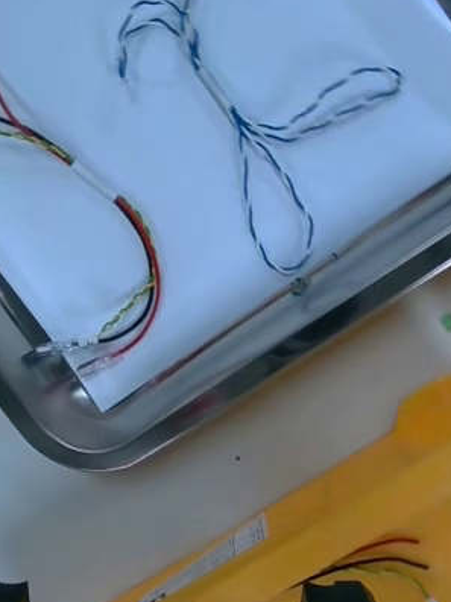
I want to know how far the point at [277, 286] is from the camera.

It's roughly 26.1 cm from the lens.

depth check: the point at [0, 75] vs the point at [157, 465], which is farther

My answer is the point at [157, 465].

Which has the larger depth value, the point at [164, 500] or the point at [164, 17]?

The point at [164, 500] is the farther one.

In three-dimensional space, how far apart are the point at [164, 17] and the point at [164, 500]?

Around 21.9 cm, point to point.

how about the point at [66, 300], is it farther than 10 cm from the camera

Yep.

